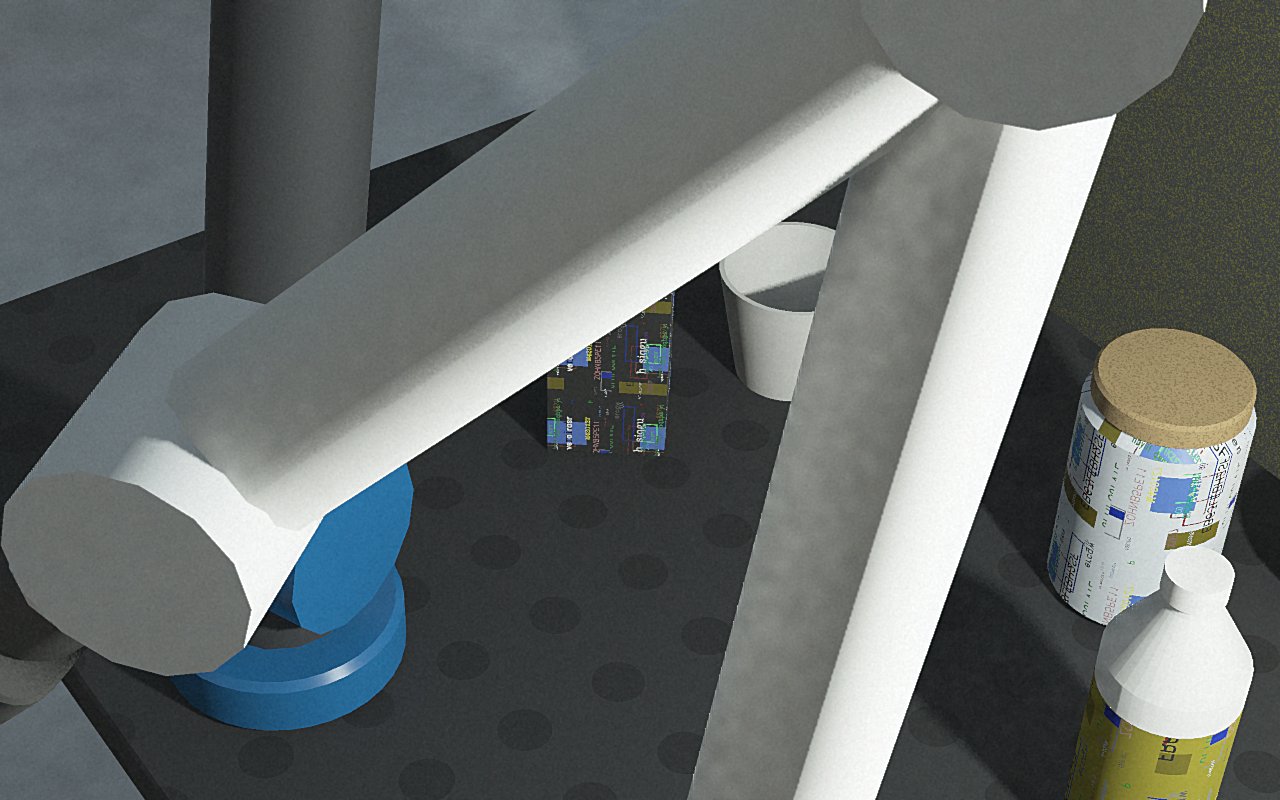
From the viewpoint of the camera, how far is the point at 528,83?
2.703 m

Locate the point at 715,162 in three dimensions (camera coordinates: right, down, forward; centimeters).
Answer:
(1.7, -5.4, 51.3)

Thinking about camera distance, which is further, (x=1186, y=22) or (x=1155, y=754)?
(x=1155, y=754)

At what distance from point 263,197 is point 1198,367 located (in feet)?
1.570

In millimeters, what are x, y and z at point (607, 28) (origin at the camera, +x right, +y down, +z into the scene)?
(-40, -461, 2804)

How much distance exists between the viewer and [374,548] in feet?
3.638

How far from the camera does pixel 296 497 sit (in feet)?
1.940

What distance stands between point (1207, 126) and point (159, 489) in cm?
102.8

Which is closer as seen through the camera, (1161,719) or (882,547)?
(882,547)

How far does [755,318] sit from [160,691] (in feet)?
1.288

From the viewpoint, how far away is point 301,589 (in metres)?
1.062

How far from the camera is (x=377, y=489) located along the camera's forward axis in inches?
42.88

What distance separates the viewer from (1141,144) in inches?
59.62

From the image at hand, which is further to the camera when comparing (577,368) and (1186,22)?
(577,368)

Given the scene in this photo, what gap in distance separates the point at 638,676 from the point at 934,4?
2.393 feet

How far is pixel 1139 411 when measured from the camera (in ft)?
3.652

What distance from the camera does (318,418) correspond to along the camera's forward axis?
1.877 feet

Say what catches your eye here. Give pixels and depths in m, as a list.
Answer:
- jar (1149,465): 1.119 m
